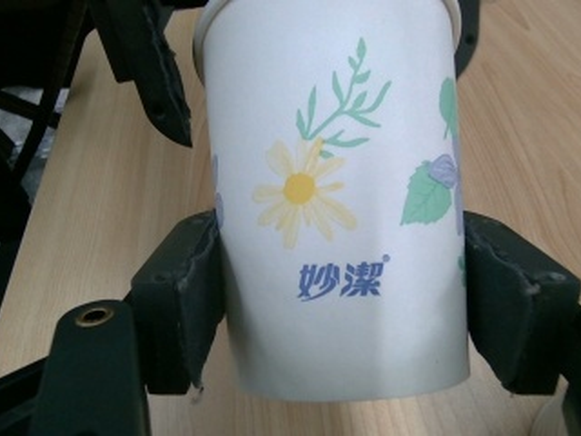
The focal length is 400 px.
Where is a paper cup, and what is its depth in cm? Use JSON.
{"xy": [327, 71], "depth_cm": 6.5}
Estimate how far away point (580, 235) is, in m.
0.222
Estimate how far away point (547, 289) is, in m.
0.062
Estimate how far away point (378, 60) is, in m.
0.066
